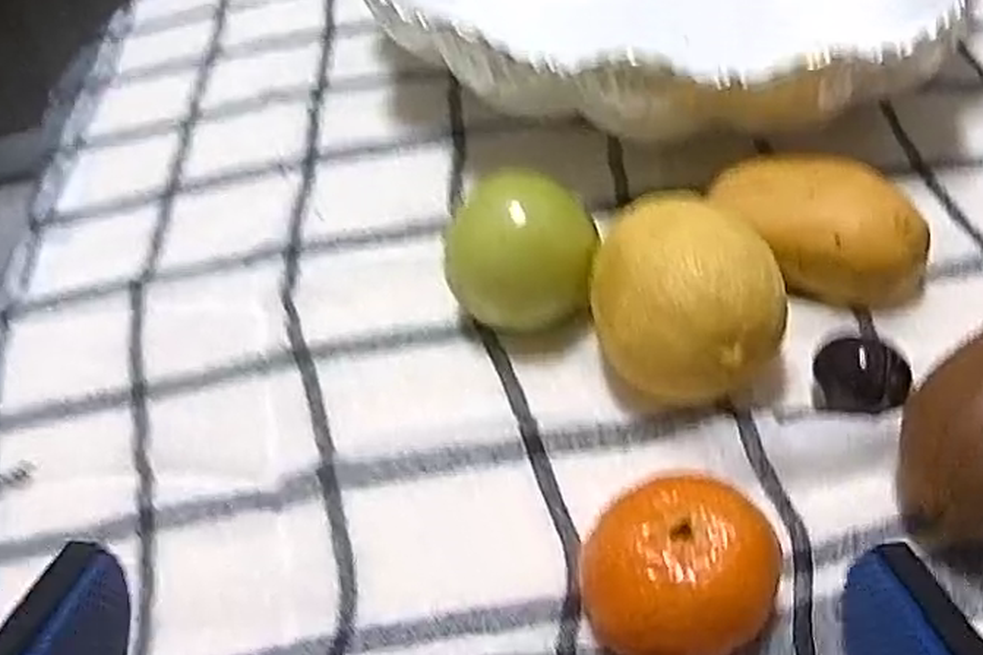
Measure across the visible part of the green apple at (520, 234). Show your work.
Actual span ≈ 5.1 cm
Endpoints: (516, 336), (524, 168)
Span in pixels = √((524 − 516)² + (336 − 168)²) = 168 px
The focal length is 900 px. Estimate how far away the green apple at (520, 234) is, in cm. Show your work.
Depth = focal length × actual span ÷ span in pixels = 900 × 5.1 ÷ 168 = 27.3 cm
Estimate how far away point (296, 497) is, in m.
0.254
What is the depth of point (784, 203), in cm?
27.3
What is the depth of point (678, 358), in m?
0.233
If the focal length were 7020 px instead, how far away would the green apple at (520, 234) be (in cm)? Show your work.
Depth = focal length × actual span ÷ span in pixels = 7020 × 5.1 ÷ 168 = 213.1 cm
